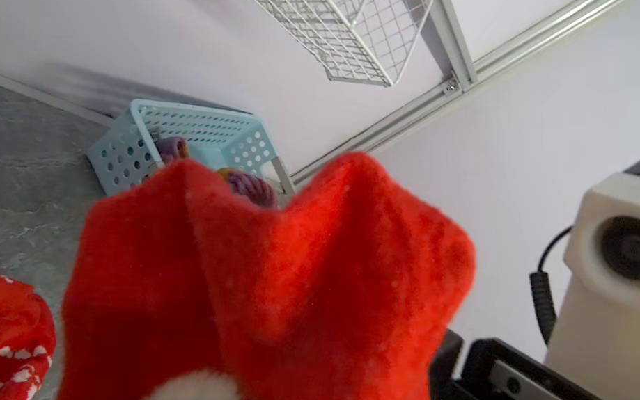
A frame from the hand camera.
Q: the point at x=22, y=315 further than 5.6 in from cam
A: Yes
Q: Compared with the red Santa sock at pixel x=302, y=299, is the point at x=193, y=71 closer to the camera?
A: No
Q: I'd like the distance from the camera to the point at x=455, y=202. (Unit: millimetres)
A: 832 mm
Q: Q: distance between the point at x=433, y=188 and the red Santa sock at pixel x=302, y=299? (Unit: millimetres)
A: 798 mm
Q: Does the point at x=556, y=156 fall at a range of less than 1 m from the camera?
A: Yes
